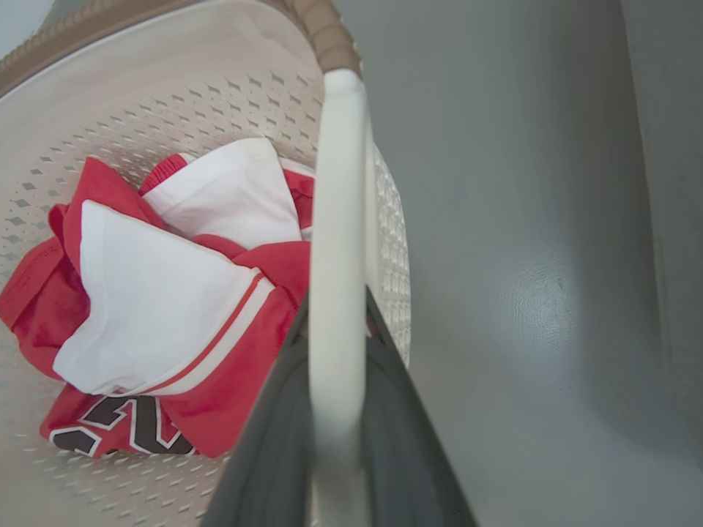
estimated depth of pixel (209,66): 13.8 centimetres
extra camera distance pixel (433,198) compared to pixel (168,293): 2.9 centimetres
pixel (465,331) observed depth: 20.2 centimetres
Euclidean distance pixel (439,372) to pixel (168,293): 15.4 centimetres
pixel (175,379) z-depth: 18.5 centimetres
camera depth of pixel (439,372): 20.6 centimetres
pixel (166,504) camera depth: 17.7 centimetres
